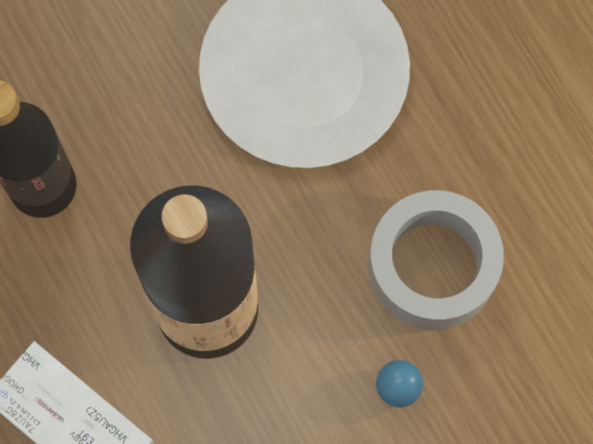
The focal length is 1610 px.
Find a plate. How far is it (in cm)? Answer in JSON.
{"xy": [304, 77], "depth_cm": 143.0}
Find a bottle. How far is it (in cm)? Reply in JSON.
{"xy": [197, 269], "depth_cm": 111.8}
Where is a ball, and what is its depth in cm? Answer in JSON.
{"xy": [399, 383], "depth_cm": 132.5}
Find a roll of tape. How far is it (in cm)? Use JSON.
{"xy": [454, 219], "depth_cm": 136.7}
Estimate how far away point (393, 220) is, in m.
1.351
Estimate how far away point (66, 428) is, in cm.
128.0
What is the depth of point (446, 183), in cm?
141.0
